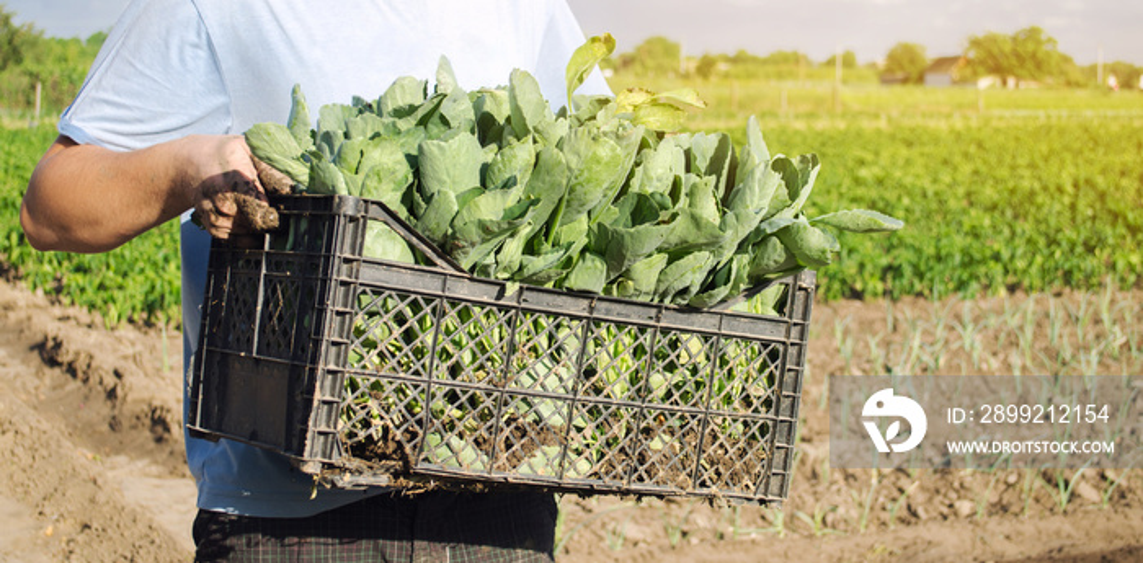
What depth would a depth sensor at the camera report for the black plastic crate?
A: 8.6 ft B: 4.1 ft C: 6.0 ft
C

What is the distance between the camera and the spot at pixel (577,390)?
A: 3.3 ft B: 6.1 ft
B

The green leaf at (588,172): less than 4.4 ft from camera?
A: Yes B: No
B

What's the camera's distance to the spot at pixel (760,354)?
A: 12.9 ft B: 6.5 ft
B

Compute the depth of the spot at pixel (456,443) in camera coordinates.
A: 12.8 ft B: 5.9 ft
B

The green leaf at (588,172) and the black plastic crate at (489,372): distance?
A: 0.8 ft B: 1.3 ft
A

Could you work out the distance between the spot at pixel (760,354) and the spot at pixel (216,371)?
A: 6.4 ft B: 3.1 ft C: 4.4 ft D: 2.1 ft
D

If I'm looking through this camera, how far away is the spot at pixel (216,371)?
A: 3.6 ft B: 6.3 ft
B

